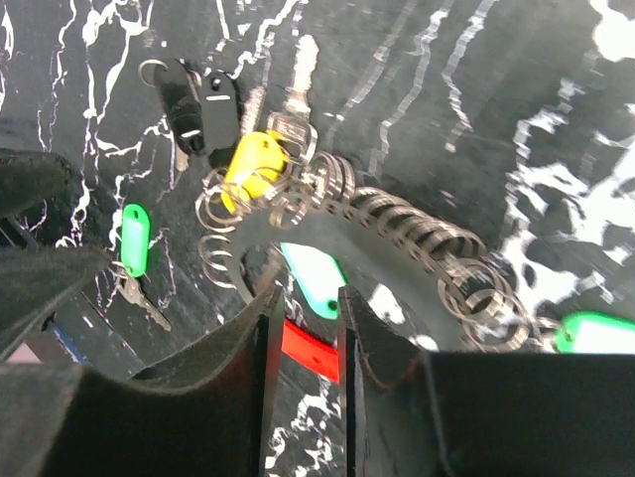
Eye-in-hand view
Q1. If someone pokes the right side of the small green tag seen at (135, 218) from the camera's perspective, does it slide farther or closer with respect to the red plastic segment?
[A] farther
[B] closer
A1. [A] farther

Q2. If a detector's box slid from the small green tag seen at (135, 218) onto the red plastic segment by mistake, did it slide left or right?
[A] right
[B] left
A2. [A] right

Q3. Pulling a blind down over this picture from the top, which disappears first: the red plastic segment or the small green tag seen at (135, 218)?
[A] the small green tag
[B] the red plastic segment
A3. [A] the small green tag

